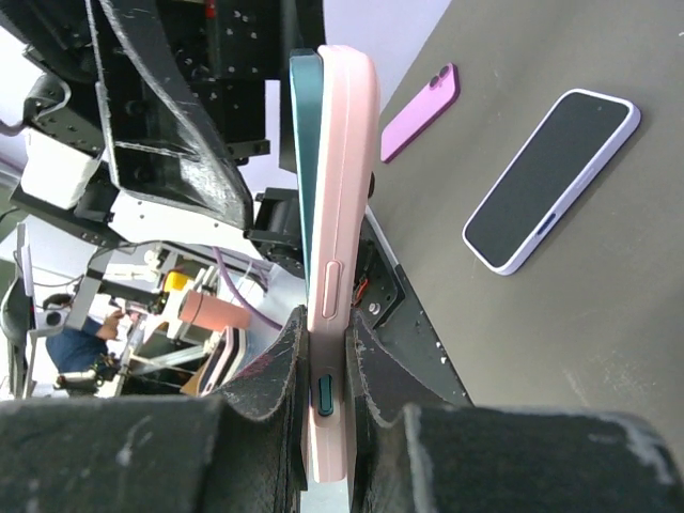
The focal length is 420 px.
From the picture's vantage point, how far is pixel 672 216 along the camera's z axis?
0.25m

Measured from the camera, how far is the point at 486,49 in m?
0.48

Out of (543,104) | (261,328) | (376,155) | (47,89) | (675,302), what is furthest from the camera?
(261,328)

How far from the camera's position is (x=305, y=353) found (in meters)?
0.11

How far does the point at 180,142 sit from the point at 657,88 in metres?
0.31

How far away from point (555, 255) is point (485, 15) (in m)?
0.37

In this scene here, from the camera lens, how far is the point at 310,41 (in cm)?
22.4

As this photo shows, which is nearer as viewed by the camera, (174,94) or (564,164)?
(174,94)

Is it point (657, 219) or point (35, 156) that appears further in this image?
point (35, 156)

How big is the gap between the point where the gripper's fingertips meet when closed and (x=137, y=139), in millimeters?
124

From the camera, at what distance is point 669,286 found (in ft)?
0.77

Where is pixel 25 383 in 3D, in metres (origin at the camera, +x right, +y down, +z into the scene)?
(-0.489, 0.190, 0.638)

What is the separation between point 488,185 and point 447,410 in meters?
0.39

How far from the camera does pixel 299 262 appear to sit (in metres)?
0.45

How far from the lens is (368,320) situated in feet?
1.55

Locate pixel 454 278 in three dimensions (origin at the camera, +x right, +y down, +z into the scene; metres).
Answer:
(0.105, 0.017, 0.390)

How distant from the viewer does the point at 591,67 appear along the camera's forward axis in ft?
1.11

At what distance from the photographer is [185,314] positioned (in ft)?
2.64

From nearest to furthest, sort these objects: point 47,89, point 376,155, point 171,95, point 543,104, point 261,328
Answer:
point 171,95 → point 47,89 → point 543,104 → point 376,155 → point 261,328

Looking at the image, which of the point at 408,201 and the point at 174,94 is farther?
the point at 408,201

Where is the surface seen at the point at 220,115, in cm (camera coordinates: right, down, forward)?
(-6.5, -7.7, 22.2)

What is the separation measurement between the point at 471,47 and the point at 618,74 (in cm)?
23.8

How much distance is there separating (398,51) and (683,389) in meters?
0.61

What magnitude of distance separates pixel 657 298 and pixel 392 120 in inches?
17.97

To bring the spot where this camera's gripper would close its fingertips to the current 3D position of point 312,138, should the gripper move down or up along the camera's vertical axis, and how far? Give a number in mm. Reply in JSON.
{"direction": "up", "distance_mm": 51}

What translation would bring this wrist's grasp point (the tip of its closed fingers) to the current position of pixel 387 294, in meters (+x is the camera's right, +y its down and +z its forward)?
(0.054, 0.018, 0.313)

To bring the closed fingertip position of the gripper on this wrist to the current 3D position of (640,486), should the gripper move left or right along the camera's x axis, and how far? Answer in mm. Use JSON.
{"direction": "right", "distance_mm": 25}
